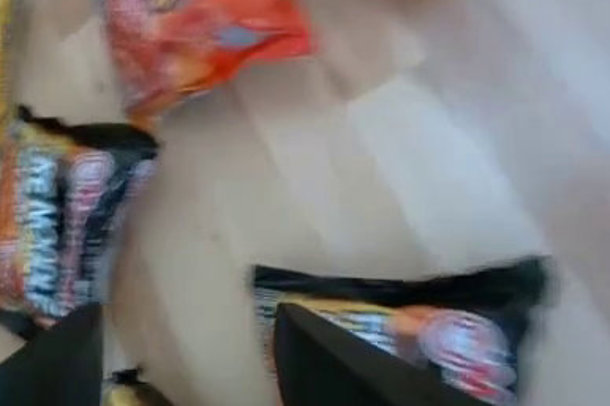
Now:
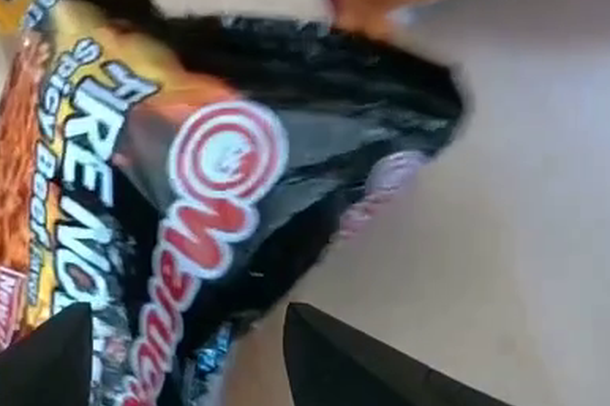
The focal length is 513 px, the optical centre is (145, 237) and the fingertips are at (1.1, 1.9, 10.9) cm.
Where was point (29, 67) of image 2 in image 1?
[12, 152]
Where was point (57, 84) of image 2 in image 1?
[27, 155]
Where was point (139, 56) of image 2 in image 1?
[60, 141]
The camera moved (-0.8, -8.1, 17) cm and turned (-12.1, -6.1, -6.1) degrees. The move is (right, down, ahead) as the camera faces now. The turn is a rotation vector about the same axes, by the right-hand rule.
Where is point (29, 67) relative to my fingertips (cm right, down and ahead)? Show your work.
In image 1: (12, 152)
Lens distortion: small
Corrected for the turn = (12, 152) rotated by (12.1, 6.1, 6.1) degrees = (79, 26)
Parallax in x = 79 − 29 = 50 px
Pixels from centre = 79 − 145 = -66 px
Depth = (focal length × move right − pixels from centre × move ahead) ÷ parallax = (513 × (-0.8) − (-66) × 17) ÷ 50 = (-410.4 − (-1122)) ÷ 50 = 711.6 ÷ 50 = 14.2 cm
Right of the camera = (x − centre x) × depth ÷ focal length = (29 − 145) × 14.2 ÷ 513 = -3.2 cm
Down from the camera = (y − centre y) × depth ÷ focal length = (67 − 237) × 14.2 ÷ 513 = -4.7 cm
From the fingertips = (right, down, depth) − fingertips = (-3.2, -4.7, 14.2) − (1.1, 1.9, 10.9) = (-4.3, -6.6, 3.3) cm
Would the fingertips close on that exact spot? no
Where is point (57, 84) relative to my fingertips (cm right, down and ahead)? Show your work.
In image 1: (27, 155)
Lens distortion: small
Corrected for the turn = (27, 155) rotated by (12.1, 6.1, 6.1) degrees = (94, 31)
Parallax in y = 31 − 84 = -53 px
Pixels from centre = 31 − 237 = -206 px
Depth = (focal length × move down − pixels from centre × move ahead) ÷ parallax = (513 × (-8.1) − (-206) × 17) ÷ (-53) = (-4155.3 − (-3502)) ÷ (-53) = -653.3 ÷ (-53) = 12.3 cm
Right of the camera = (x − centre x) × depth ÷ focal length = (57 − 145) × 12.3 ÷ 513 = -2.1 cm
Down from the camera = (y − centre y) × depth ÷ focal length = (84 − 237) × 12.3 ÷ 513 = -3.7 cm
From the fingertips = (right, down, depth) − fingertips = (-2.1, -3.7, 12.3) − (1.1, 1.9, 10.9) = (-3.2, -5.6, 1.4) cm
Would the fingertips close on that exact spot? no
